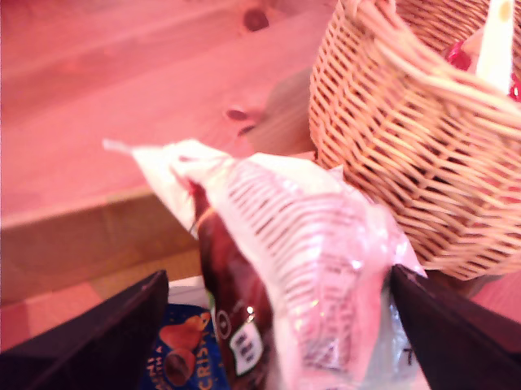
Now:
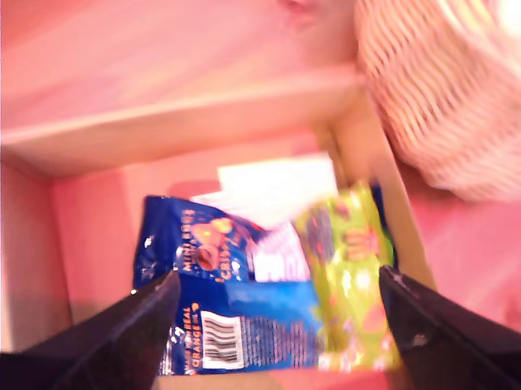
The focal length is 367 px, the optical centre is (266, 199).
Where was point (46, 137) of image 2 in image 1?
out of view
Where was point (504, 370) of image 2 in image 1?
on the gripper
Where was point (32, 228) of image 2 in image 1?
out of view
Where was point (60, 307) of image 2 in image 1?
out of view
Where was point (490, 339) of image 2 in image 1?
on the gripper
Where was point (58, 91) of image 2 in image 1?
out of view
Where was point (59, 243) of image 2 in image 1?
out of view
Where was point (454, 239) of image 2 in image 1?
hidden
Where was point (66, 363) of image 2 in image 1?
on the gripper
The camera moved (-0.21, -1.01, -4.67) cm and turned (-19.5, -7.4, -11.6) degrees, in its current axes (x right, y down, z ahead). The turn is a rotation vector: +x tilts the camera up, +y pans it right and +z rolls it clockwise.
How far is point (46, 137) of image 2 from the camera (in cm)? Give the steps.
In image 1: out of view, so can't triangulate
Estimated depth ~ 19.3 cm
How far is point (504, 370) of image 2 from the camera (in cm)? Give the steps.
In image 1: it moves with the camera, so can't triangulate
Estimated depth ~ 7.1 cm
